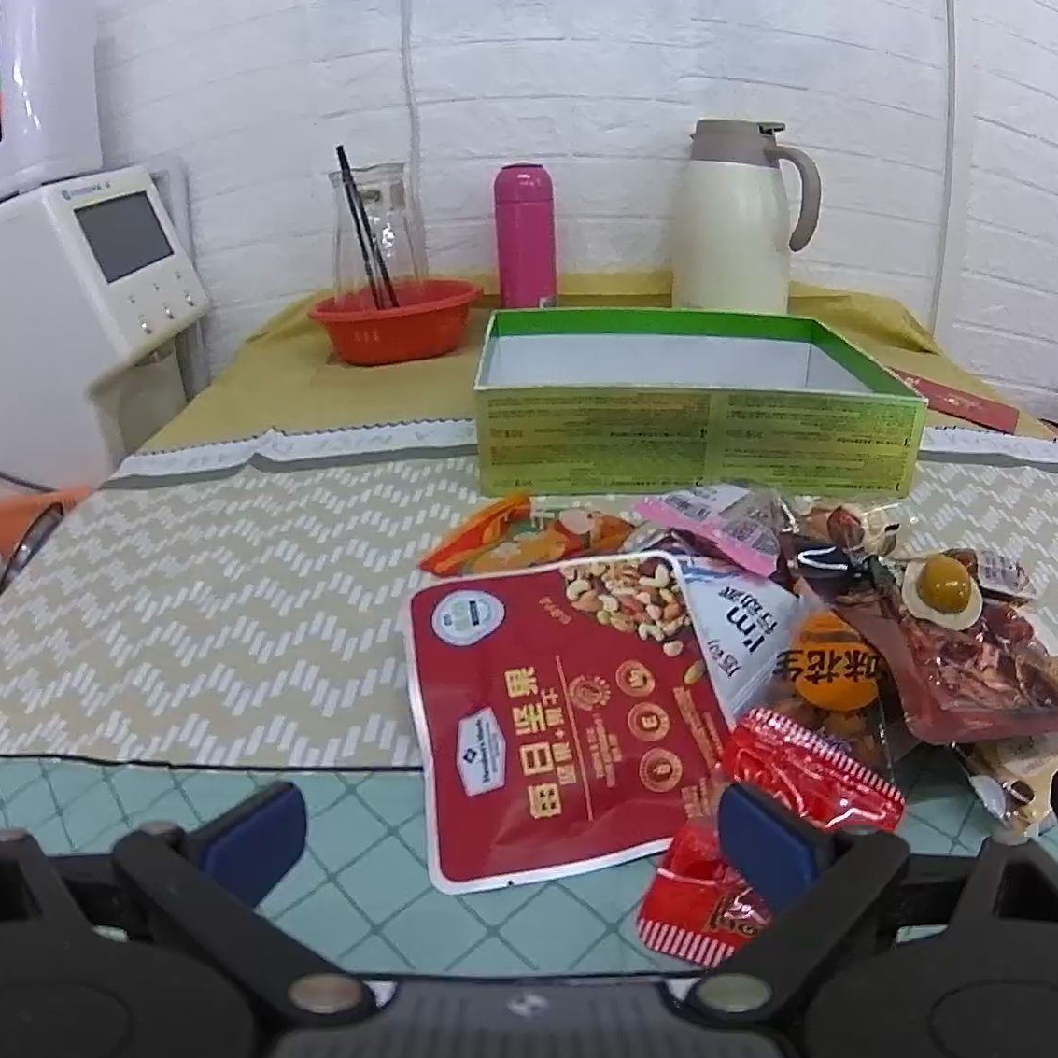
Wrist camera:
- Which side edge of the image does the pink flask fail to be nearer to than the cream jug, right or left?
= right
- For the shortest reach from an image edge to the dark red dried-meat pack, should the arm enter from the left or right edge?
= right
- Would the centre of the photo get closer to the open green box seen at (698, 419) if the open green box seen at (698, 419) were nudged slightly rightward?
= no
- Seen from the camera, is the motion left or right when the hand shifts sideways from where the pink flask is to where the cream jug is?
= right
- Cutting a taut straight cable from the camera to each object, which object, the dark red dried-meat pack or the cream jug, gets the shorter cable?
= the dark red dried-meat pack
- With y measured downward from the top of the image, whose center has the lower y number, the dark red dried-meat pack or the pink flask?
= the pink flask
